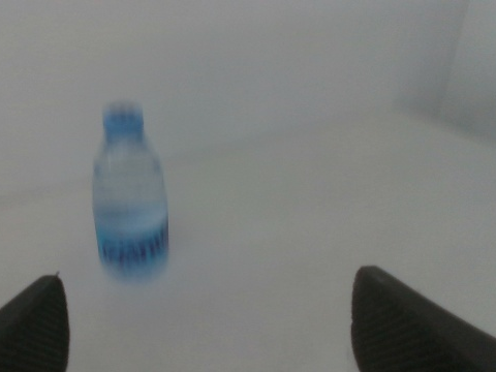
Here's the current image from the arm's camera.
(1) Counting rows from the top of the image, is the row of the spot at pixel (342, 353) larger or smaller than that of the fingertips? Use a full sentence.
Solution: The row number is larger for the spot at pixel (342, 353).
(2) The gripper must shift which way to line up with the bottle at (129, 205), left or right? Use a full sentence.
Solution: To reach the bottle at (129, 205), the hand has to go left.
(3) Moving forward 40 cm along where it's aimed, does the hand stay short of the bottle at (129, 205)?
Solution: no
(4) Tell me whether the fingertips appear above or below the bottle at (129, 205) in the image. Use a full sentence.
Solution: In the image, the fingertips are below the bottle at (129, 205).
